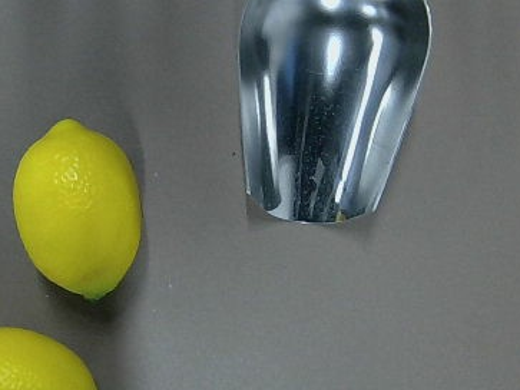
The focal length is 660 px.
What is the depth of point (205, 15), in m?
0.384
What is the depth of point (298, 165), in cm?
35.8
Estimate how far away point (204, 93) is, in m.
0.382
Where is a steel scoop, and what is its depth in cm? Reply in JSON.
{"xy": [331, 83], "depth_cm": 34.6}
